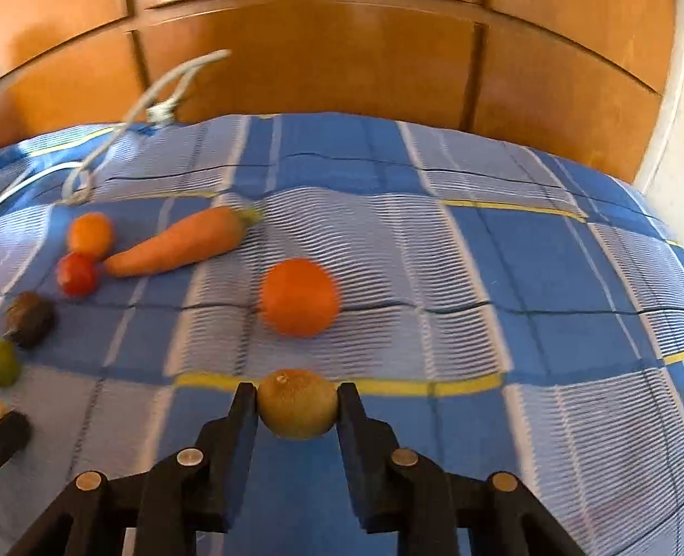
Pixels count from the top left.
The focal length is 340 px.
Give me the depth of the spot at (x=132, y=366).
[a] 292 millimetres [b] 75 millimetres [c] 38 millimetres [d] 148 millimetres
[d]
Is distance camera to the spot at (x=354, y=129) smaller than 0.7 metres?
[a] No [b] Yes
[b]
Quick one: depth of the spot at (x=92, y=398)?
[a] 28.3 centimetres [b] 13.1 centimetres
[b]
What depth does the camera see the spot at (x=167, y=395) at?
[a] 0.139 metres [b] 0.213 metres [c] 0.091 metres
[a]
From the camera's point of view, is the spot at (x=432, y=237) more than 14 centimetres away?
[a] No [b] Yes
[b]
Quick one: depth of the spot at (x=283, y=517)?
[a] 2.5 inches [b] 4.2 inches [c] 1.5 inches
[b]
